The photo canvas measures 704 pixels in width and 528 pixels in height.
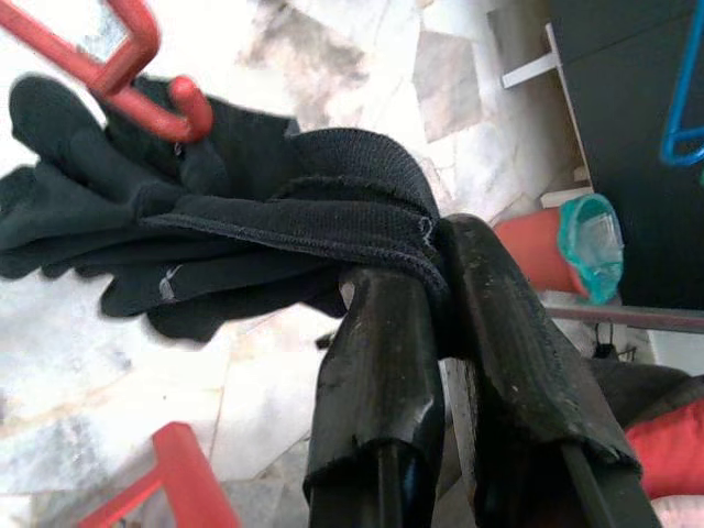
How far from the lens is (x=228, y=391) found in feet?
2.675

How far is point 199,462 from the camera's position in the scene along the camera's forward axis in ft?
2.201

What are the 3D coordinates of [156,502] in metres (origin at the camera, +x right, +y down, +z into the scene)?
(-0.329, 0.403, 0.743)

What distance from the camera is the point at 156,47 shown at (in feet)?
0.371

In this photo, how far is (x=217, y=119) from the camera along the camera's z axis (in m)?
0.139

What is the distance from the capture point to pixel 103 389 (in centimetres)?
70.6

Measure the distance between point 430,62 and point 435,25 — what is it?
101 mm

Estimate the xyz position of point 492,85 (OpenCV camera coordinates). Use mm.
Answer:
(393, -497, 1261)

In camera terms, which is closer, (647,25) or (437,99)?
(647,25)

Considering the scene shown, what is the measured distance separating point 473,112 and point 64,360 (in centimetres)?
108.5

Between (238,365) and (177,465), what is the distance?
208 millimetres

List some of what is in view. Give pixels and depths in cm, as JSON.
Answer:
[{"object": "cloth", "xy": [297, 199], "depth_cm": 10.6}]

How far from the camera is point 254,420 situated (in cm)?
84.2

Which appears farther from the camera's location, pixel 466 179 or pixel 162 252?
pixel 466 179

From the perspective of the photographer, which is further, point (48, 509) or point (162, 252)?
point (48, 509)

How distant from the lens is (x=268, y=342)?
33.66 inches

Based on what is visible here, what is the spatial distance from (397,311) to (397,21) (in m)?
1.159

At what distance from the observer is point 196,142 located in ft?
0.457
